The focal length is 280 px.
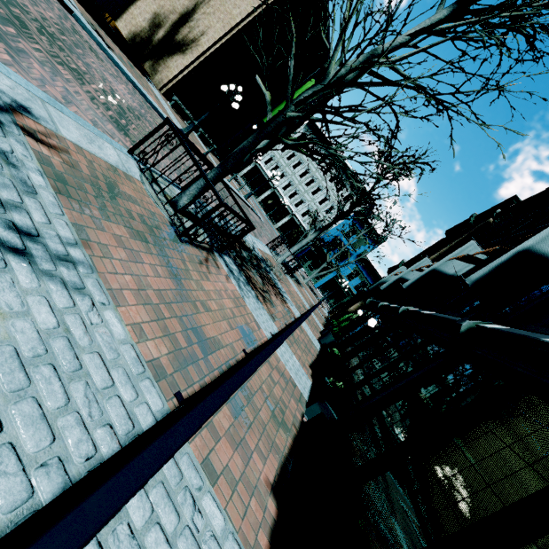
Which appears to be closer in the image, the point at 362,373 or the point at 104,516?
the point at 104,516

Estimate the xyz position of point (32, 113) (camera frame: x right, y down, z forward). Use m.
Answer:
(-2.85, -1.89, 3.35)

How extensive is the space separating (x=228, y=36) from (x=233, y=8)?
150cm

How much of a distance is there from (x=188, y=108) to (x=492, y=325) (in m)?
20.7

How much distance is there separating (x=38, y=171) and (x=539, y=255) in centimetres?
757

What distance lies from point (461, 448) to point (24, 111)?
6367 mm

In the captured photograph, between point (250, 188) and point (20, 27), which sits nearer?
point (20, 27)

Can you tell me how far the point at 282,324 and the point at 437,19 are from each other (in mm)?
7101

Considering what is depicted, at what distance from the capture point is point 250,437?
10.9 feet

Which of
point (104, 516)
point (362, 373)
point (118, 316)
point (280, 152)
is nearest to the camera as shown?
point (104, 516)

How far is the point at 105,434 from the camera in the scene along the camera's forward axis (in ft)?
6.07

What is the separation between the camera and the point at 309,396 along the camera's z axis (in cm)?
614

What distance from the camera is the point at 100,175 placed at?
13.0ft

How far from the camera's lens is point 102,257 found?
9.63 feet

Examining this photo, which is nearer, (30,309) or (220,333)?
(30,309)

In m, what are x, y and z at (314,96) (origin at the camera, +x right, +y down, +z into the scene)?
(0.67, -2.99, 4.72)

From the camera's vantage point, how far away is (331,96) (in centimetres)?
420

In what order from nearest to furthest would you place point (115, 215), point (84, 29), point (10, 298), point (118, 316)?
point (10, 298) < point (118, 316) < point (115, 215) < point (84, 29)

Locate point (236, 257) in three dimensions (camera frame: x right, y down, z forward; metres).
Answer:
(-1.10, -0.49, 8.20)

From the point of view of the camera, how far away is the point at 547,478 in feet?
8.01

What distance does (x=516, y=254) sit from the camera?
5217mm

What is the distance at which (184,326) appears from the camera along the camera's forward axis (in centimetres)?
352

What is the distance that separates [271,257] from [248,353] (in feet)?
37.5
